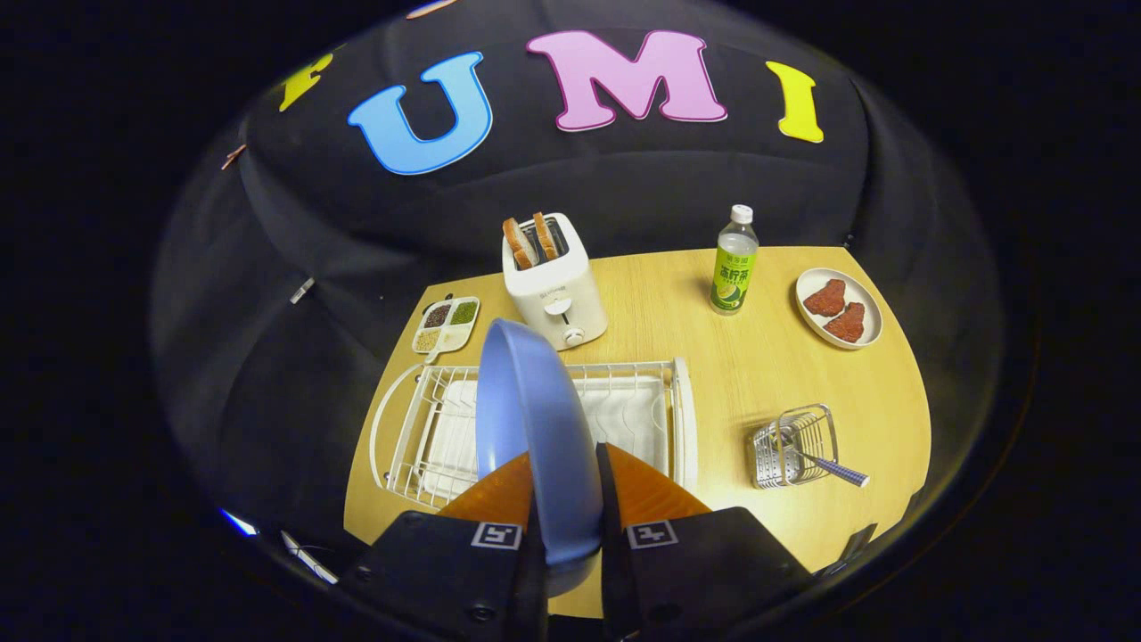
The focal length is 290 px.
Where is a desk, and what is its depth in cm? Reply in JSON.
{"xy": [767, 356], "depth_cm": 38.4}
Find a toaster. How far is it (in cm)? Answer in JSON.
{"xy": [553, 285], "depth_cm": 36.5}
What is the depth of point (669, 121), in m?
0.385
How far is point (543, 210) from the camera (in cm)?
56.4
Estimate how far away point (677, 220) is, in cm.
58.0
